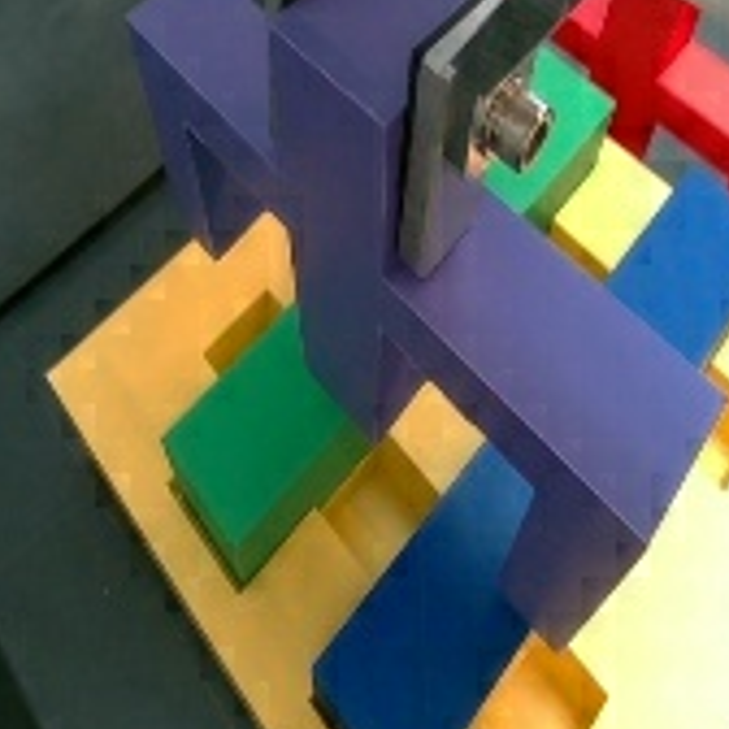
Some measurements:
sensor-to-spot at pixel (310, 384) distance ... 219 mm
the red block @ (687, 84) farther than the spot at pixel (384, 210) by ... 168 mm
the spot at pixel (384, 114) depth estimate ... 117 mm
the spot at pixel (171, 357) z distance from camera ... 255 mm
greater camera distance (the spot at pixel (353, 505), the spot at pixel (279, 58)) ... the spot at pixel (353, 505)
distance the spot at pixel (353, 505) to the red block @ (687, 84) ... 200 mm
